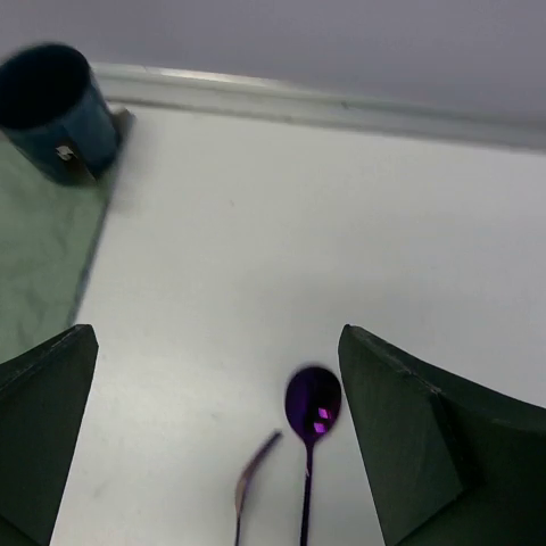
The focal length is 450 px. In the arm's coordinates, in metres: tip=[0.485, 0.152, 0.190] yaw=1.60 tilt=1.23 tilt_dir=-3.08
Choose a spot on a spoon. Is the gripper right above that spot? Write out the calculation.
Spoon: pixel (313, 404)
Spot straight below the gripper: (245, 394)
Offset right in the picture ≈ 0.046 m
Offset up in the picture ≈ -0.009 m
Picture right, in the arm's axes = (cos(yaw), sin(yaw)) = (cos(1.60), sin(1.60)) = (-0.029, 1.000)
Picture up, in the arm's axes = (-sin(yaw), cos(yaw)) = (-1.000, -0.029)
Move = offset right × picture right + offset up × picture up = 0.046 × (-0.029, 1.000) + (-0.009) × (-1.000, -0.029) = (0.008, 0.046) m
New position = tip + move = (0.485, 0.152) + (0.008, 0.046) = (0.493, 0.198) m
Length of the move = √(0.008² + 0.046²) = 0.047 m
Lined up (within 0.02 m)? 0.047 ≥ 0.02, so no
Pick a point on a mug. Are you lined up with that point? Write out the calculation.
Mug: pixel (50, 109)
Spot straight below the gripper: (245, 394)
Offset right in the picture ≈ -0.163 m
Offset up in the picture ≈ 0.242 m
Picture right, in the arm's axes = (cos(yaw), sin(yaw)) = (cos(1.60), sin(1.60)) = (-0.029, 1.000)
Picture up, in the arm's axes = (-sin(yaw), cos(yaw)) = (-1.000, -0.029)
Move = offset right × picture right + offset up × picture up = -0.163 × (-0.029, 1.000) + 0.242 × (-1.000, -0.029) = (-0.237, -0.170) m
New position = tip + move = (0.485, 0.152) + (-0.237, -0.170) = (0.248, -0.018) m
Length of the move = √((-0.237)² + (-0.170)²) = 0.292 m
Lined up (within 0.02 m)? 0.292 ≥ 0.02, so no
